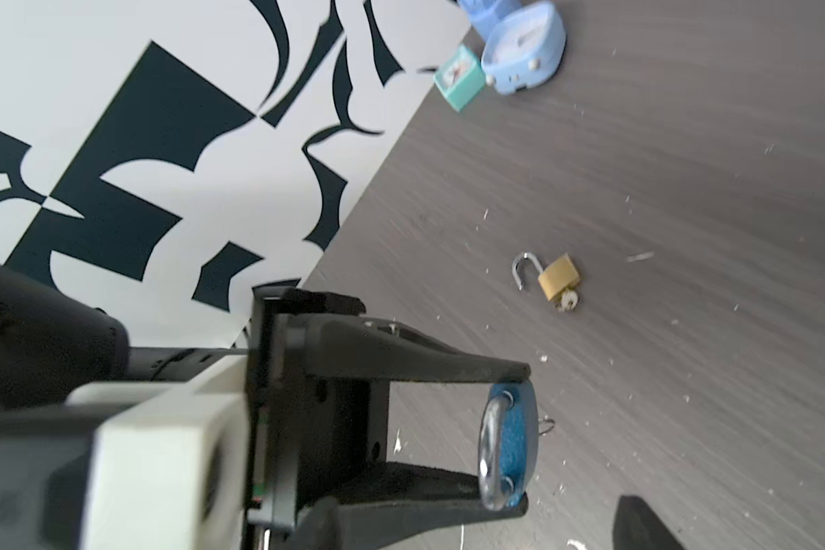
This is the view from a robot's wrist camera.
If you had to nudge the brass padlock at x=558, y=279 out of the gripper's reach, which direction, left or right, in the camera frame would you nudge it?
right
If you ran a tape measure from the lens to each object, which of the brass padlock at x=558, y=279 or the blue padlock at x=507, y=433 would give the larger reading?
the brass padlock
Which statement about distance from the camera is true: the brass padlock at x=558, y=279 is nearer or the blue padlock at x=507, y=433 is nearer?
the blue padlock is nearer
